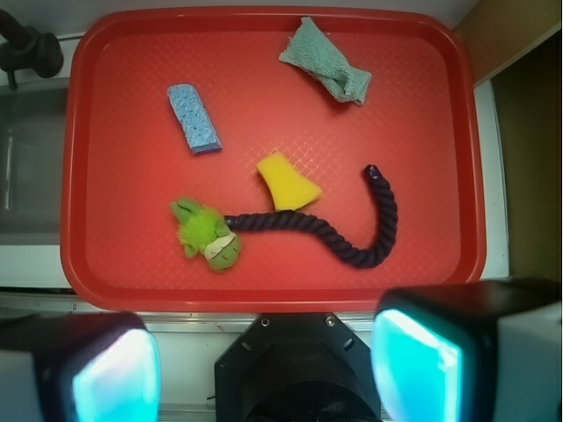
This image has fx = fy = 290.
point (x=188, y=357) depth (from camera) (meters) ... 0.26
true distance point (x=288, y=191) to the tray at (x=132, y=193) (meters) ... 0.15
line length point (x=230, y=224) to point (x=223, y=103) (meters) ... 0.12
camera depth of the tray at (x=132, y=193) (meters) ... 0.27
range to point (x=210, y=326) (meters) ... 0.26
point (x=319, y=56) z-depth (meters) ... 0.26
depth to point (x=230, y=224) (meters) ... 0.26
